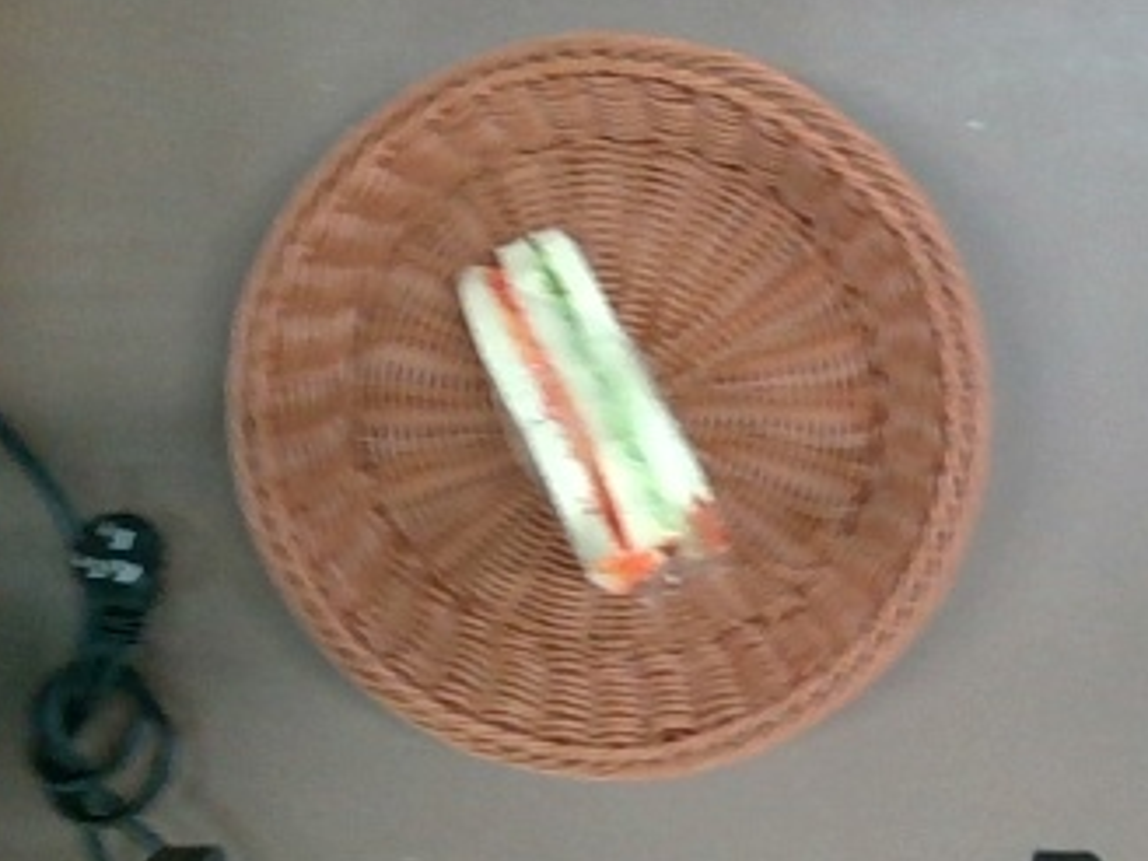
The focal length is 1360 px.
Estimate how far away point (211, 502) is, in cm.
58.5
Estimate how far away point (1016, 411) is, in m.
0.59
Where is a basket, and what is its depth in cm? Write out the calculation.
Location: (782, 271)
Edges: (232, 406), (985, 406)
Apparent size = 985 - 232 = 753 px
Real size ≈ 29.5 cm
Depth = focal length × real size / apparent size = 1360 × 29.5 / 753 = 53.3 cm
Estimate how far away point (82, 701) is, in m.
0.58
